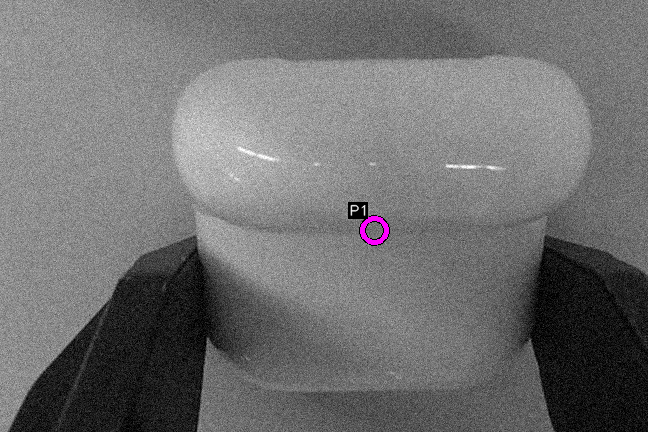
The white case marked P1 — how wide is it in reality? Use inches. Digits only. 1.8
